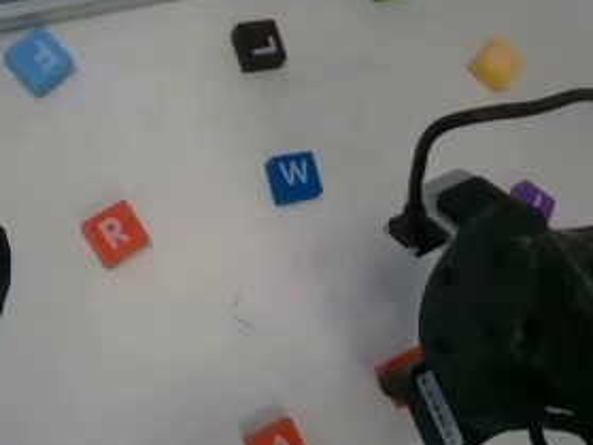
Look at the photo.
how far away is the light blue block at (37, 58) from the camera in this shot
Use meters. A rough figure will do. The depth is 0.41 meters.
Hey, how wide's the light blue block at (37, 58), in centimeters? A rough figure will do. 3 centimeters, roughly.
